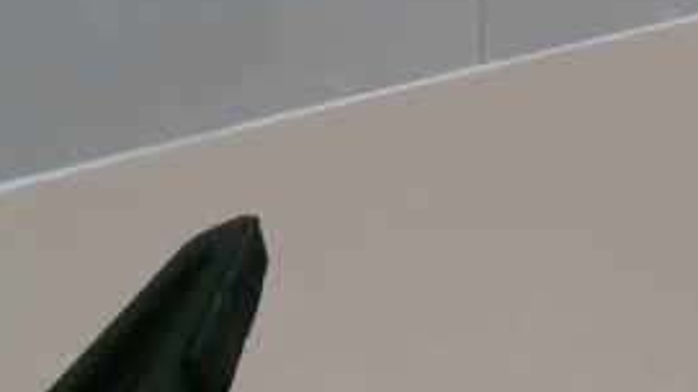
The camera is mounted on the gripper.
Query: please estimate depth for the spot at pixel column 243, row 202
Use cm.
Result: 51.7
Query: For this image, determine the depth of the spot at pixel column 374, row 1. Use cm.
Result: 56.7
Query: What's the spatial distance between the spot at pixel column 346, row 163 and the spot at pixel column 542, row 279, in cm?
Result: 15.4
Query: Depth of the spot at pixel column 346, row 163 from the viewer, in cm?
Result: 53.9
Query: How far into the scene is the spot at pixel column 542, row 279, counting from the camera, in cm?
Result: 44.5
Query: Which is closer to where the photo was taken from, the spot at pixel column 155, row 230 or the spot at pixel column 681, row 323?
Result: spot at pixel column 681, row 323
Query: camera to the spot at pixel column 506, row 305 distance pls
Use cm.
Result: 43.3
